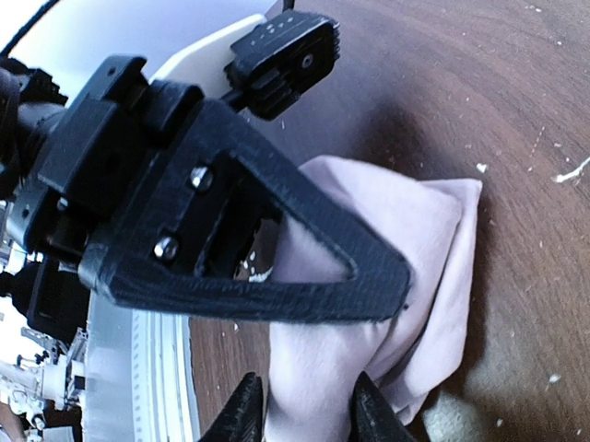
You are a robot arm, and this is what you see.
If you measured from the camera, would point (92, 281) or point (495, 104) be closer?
Point (92, 281), it seems.
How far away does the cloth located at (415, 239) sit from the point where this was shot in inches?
Depth: 3.3 in.
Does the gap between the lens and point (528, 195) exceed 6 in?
no
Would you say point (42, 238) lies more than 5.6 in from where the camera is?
no
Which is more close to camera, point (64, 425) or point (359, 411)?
The nearer one is point (359, 411).
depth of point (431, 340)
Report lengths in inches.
About 3.2 in.
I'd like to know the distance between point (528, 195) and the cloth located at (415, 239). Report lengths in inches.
Roughly 1.7 in in a straight line.
